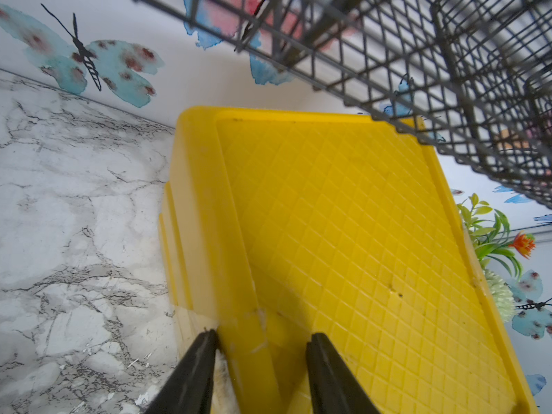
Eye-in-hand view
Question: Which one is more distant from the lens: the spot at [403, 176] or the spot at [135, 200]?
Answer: the spot at [135, 200]

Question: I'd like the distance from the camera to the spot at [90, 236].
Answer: ~9.4 inches

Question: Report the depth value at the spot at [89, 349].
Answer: ~8.5 inches

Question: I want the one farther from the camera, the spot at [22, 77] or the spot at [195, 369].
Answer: the spot at [22, 77]

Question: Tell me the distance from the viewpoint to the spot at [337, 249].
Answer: ~4.3 inches

